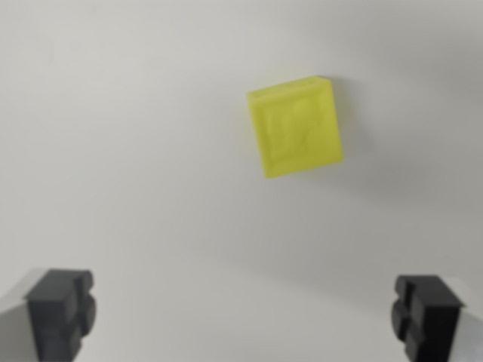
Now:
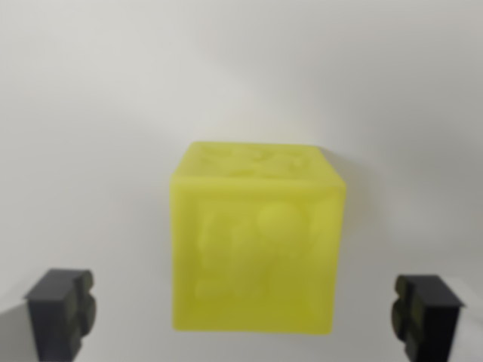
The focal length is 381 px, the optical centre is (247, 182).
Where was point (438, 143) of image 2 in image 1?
[385, 54]
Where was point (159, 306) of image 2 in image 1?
[250, 194]
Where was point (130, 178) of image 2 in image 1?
[218, 122]
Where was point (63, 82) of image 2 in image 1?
[172, 78]
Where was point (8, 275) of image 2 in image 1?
[163, 197]
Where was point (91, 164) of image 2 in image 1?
[195, 120]
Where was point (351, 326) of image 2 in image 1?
[365, 178]
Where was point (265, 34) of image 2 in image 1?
[272, 21]
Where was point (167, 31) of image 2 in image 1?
[220, 34]
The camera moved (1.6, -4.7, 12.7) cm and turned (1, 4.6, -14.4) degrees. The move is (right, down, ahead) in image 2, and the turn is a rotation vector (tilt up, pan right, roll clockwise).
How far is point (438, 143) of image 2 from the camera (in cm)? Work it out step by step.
In image 1: (385, 54)
Lens distortion: small
With the camera's turn undone = (385, 54) rotated by (-1, -4.6, 14.4) degrees = (376, 98)
Shift in x = 376 - 438 = -62 px
Pixels from centre = 376 - 247 = 129 px
Depth = (focal length * move right - pixels from centre * move ahead) / shift = (381 * 1.6 - 129 * 12.7) / (-62) = (609.6 - 1638.3) / (-62) = -1028.7 / (-62) = 16.6 cm
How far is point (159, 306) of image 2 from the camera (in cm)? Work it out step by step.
In image 1: (250, 194)
Lens distortion: small
With the camera's turn undone = (250, 194) rotated by (-1, -4.6, 14.4) degrees = (216, 197)
Shift in y = 197 - 306 = -109 px
Pixels from centre = 197 - 182 = 15 px
Depth = (focal length * move down - pixels from centre * move ahead) / shift = (381 * (-4.7) - 15 * 12.7) / (-109) = (-1790.7 - 190.5) / (-109) = -1981.2 / (-109) = 18.2 cm
